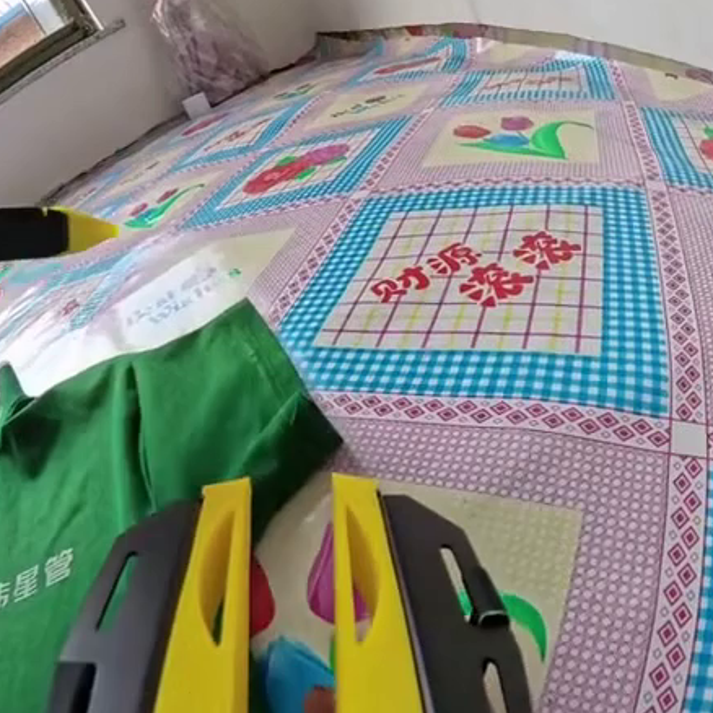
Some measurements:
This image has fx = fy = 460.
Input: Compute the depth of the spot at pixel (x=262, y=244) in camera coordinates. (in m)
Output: The camera is 0.456m from the spot at pixel (x=262, y=244).
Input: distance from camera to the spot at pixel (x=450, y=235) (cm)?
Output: Estimated at 37.0cm.
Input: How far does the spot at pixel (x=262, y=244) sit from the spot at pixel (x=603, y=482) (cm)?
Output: It comes to 37.4cm.
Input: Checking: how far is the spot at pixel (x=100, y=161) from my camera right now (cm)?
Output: 137.6cm from the camera.
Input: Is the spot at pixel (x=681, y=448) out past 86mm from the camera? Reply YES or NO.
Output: YES
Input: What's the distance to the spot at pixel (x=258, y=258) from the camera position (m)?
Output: Approximately 0.438m.
